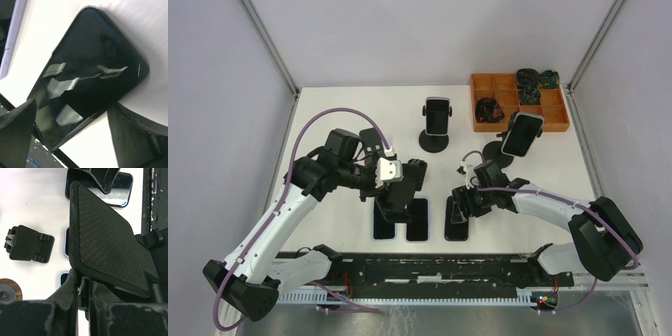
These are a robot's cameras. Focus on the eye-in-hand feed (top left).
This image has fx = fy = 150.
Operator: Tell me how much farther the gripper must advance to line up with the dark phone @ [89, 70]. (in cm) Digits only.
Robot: 1.3
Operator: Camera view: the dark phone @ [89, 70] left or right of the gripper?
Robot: right
